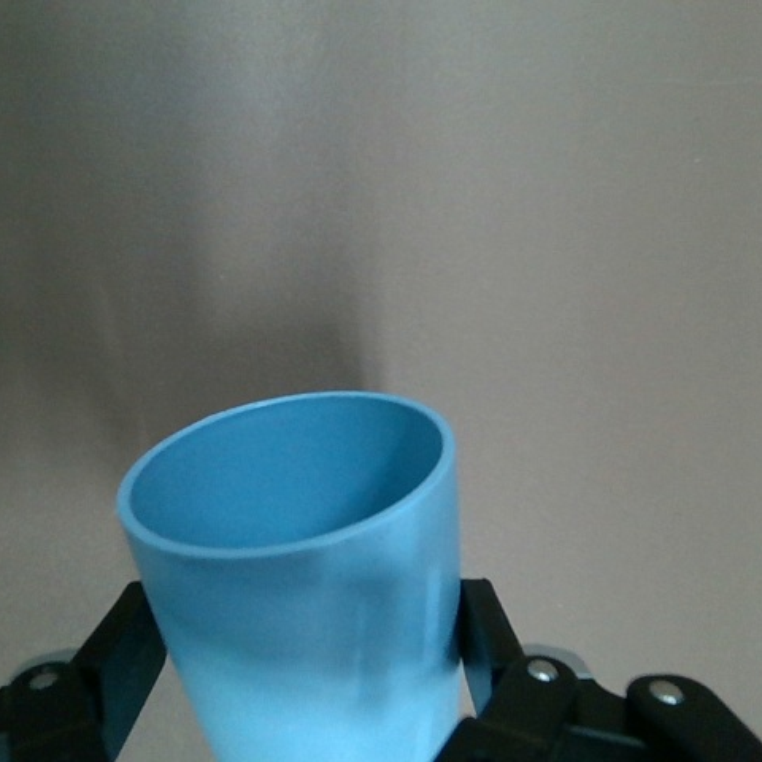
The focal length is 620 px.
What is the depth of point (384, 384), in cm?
22.3
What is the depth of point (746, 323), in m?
0.25
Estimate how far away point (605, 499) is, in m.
0.24
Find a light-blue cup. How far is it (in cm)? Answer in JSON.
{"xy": [291, 524], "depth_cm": 18.8}
